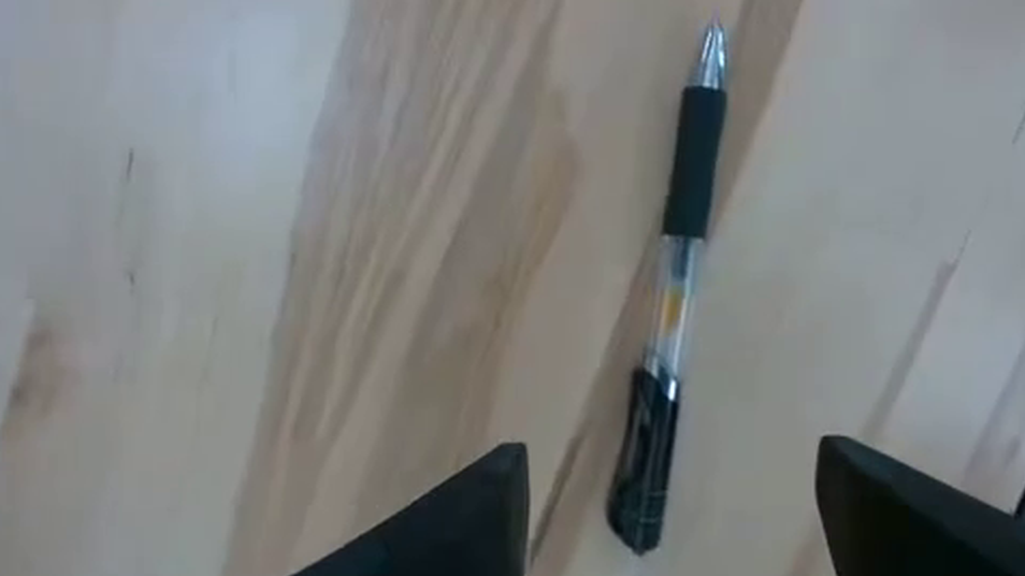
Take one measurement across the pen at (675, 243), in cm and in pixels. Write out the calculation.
True span: about 14.2 cm
Edge pixels: (629, 547), (709, 25)
Span in the image = sqrt((709 - 629)^2 + (547 - 25)^2) = 528 px
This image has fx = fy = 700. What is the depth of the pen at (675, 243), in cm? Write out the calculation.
Depth = focal length * true span / span in the image = 700 * 14.2 / 528 = 18.8 cm
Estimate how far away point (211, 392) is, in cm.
17.7
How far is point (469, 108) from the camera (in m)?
0.17
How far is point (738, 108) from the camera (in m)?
0.18
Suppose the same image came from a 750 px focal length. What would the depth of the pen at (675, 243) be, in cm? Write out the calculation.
Depth = focal length * true span / span in the image = 750 * 14.2 / 528 = 20.2 cm
